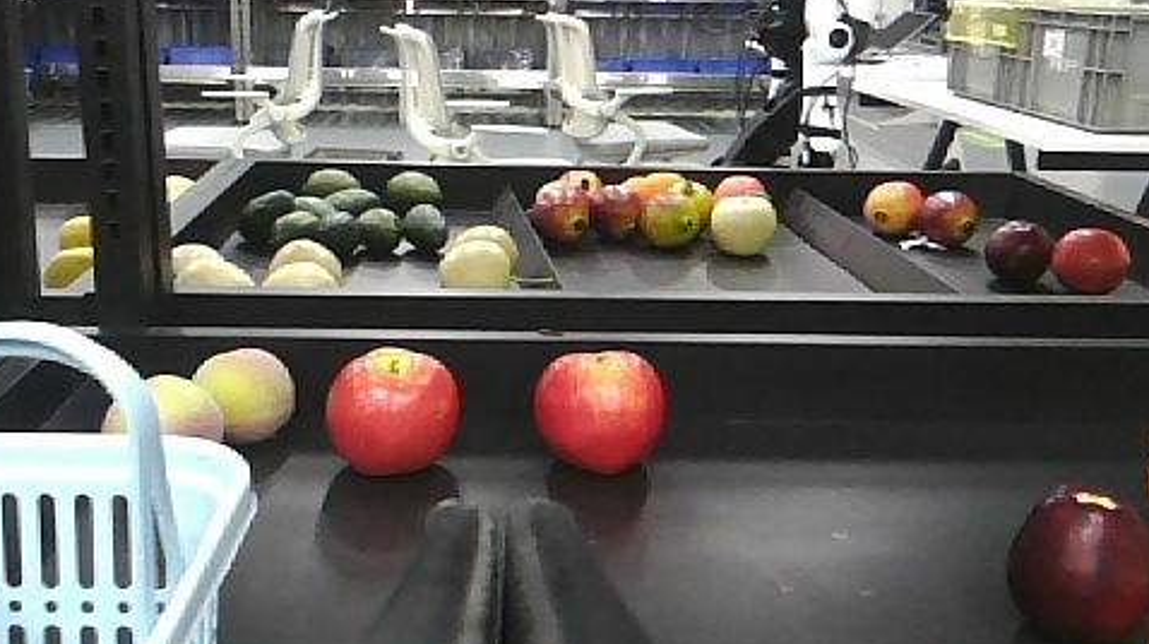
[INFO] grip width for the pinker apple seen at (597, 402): 95 mm
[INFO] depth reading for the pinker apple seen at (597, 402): 846 mm
